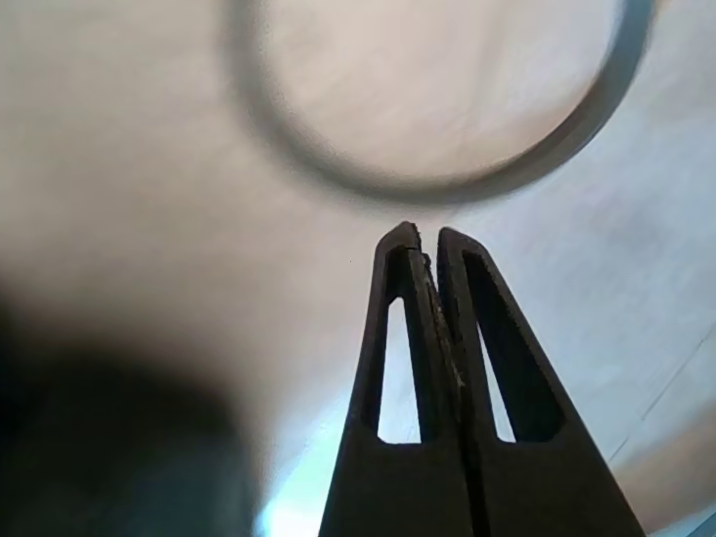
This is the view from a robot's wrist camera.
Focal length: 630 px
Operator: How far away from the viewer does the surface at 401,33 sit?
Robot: The camera is 392mm from the surface at 401,33.
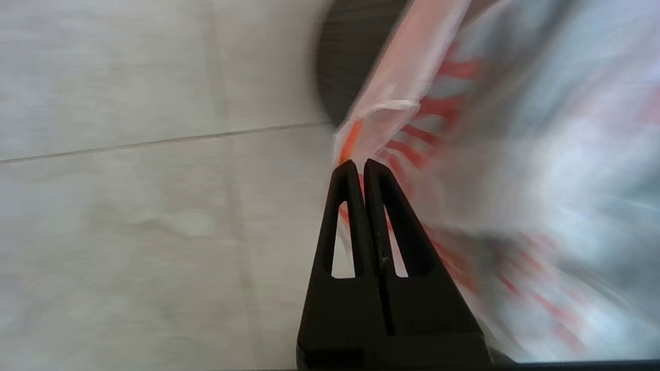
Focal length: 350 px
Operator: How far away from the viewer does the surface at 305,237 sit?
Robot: The camera is 417mm from the surface at 305,237.
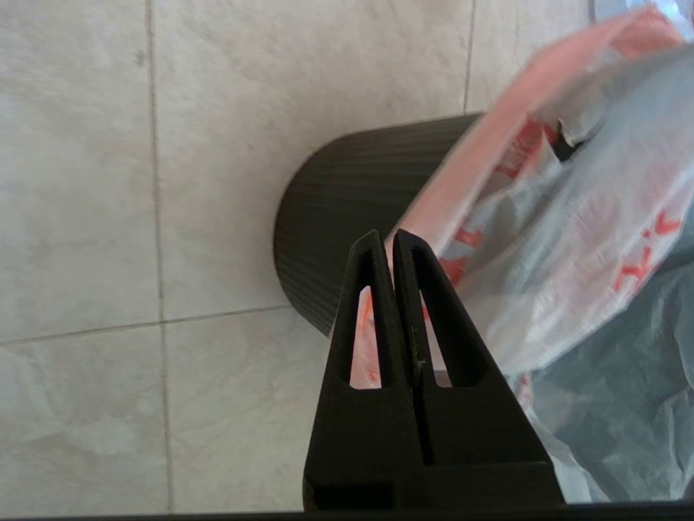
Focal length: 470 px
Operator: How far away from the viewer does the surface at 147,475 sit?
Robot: The camera is 391mm from the surface at 147,475.
